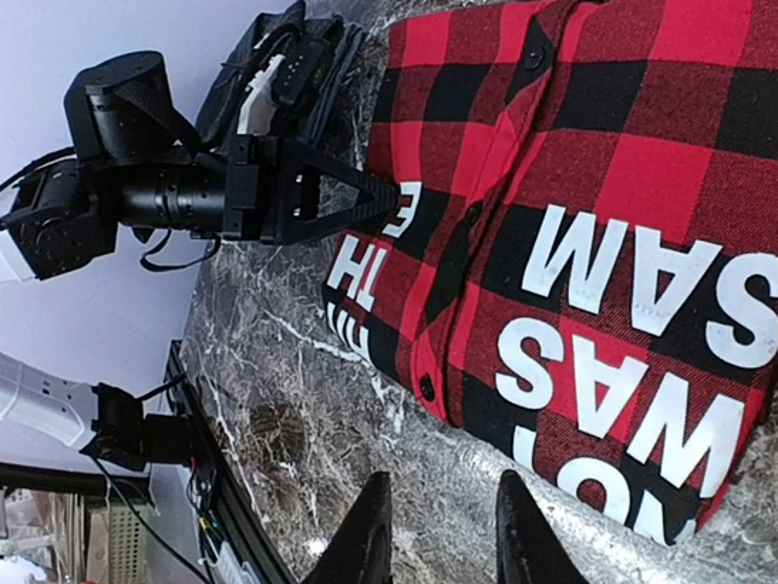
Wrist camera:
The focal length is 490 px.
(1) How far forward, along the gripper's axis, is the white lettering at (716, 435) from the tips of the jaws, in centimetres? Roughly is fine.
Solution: 3 cm along the approach axis.
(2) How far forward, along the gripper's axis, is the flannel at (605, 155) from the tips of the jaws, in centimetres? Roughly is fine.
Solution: 12 cm along the approach axis.
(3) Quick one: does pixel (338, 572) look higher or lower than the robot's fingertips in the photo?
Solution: In the photo, pixel (338, 572) appears lower than the robot's fingertips.
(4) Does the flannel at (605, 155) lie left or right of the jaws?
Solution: Right, as far as I can tell.
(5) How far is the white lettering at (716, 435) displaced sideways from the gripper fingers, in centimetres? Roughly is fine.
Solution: Looks like 9 cm to the right.
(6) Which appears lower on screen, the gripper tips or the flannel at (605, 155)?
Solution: In the image, the gripper tips appear lower than the flannel at (605, 155).
